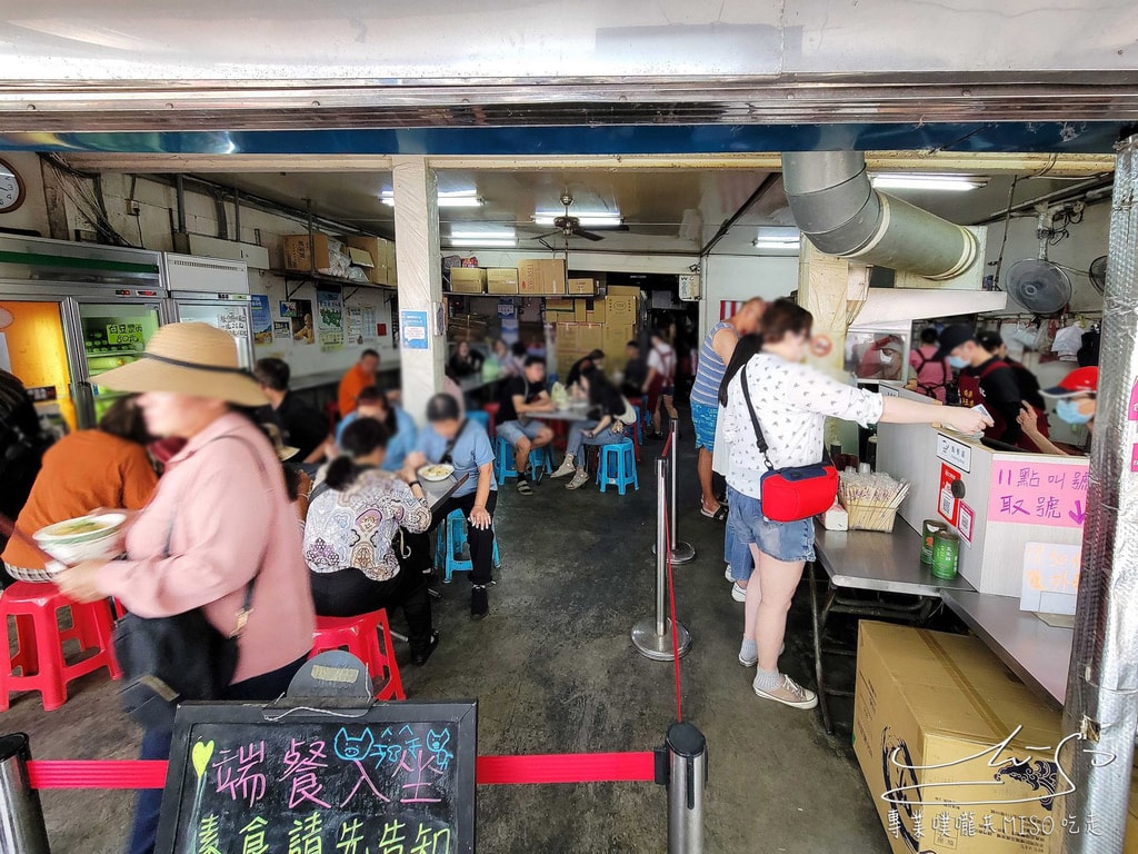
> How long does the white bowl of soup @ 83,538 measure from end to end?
About 0.20 m, I think.
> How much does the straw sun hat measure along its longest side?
Roughly 0.33 m at its longest.
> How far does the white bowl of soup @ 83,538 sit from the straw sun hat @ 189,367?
approx 0.54 m
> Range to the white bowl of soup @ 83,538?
1.50 m or so.
